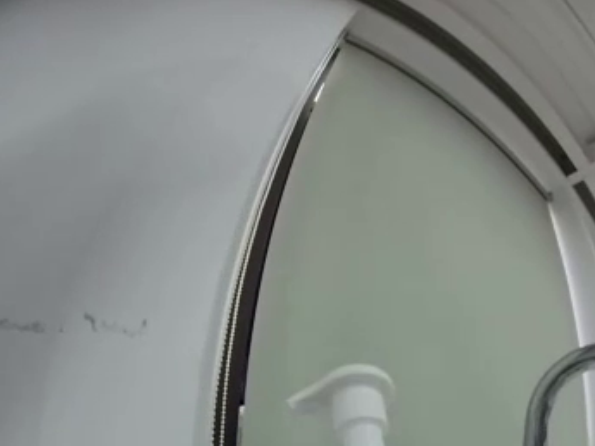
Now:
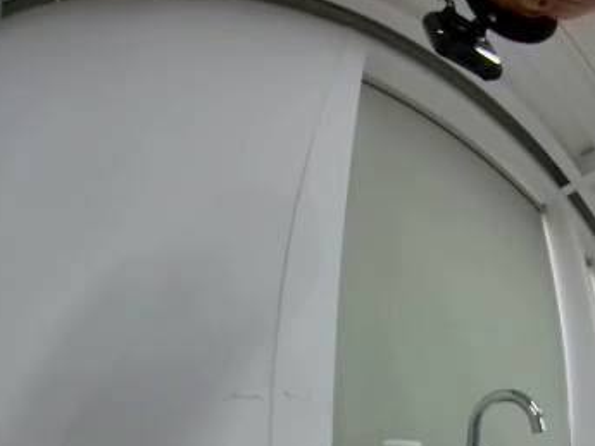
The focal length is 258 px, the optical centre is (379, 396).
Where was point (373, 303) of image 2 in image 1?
[348, 234]
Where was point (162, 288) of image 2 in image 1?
out of view
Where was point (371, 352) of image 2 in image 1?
[340, 301]
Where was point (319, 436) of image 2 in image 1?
[157, 425]
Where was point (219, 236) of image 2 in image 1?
out of view
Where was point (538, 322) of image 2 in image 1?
[556, 312]
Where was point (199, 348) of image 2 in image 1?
out of view
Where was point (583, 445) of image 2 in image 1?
out of view
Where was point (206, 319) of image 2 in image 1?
out of view
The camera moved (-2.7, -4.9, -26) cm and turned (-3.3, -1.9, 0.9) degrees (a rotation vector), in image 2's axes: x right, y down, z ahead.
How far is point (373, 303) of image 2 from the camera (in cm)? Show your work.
Match in image 1: (348, 234)
Lens distortion: too large to triangulate
Depth ≈ 61.8 cm
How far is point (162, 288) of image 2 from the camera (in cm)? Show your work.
Match in image 1: out of view, so can't triangulate
Depth ≈ 27.4 cm
